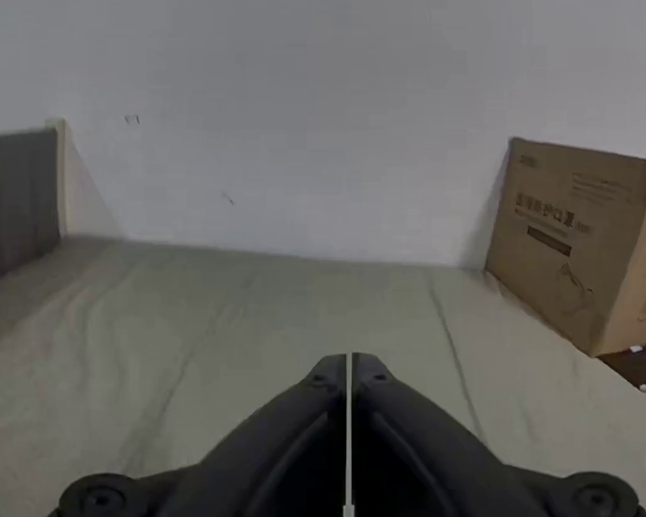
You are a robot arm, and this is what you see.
Prompt: The surface at (x=212, y=171) is less than 2 m from camera, true?
[1] No [2] Yes
Response: 2

Prompt: depth from camera for the surface at (x=371, y=203)
[1] 0.552 m [2] 1.106 m [3] 0.781 m [4] 1.567 m
Response: 2

Prompt: Could you check which is nearer to the camera, the surface at (x=272, y=202) or the surface at (x=70, y=425)?
[1] the surface at (x=70, y=425) [2] the surface at (x=272, y=202)
Response: 1

